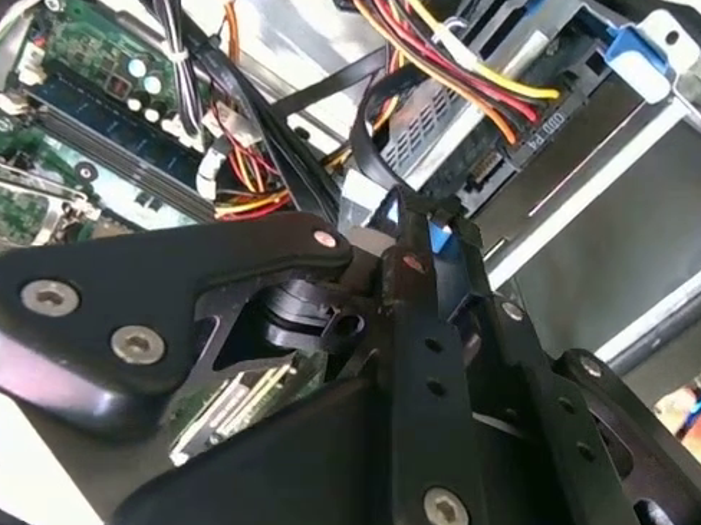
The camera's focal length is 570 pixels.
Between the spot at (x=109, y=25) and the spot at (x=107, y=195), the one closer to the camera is the spot at (x=109, y=25).
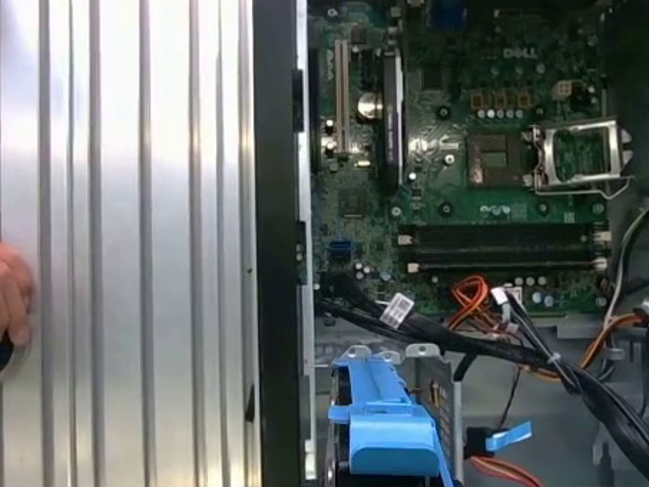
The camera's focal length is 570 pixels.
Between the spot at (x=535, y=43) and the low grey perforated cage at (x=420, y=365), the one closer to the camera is the low grey perforated cage at (x=420, y=365).
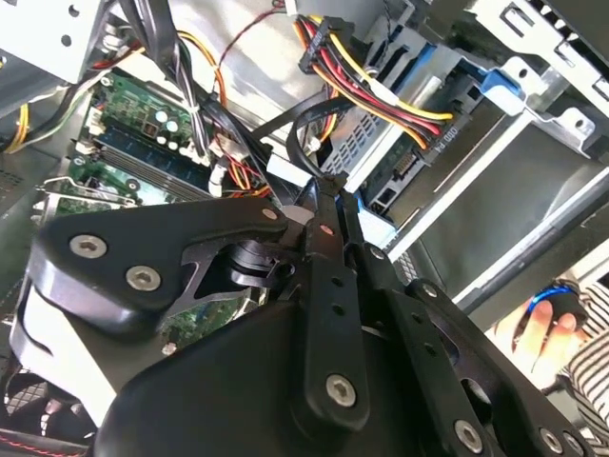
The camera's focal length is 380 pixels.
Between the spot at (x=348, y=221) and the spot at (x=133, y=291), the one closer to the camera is the spot at (x=133, y=291).
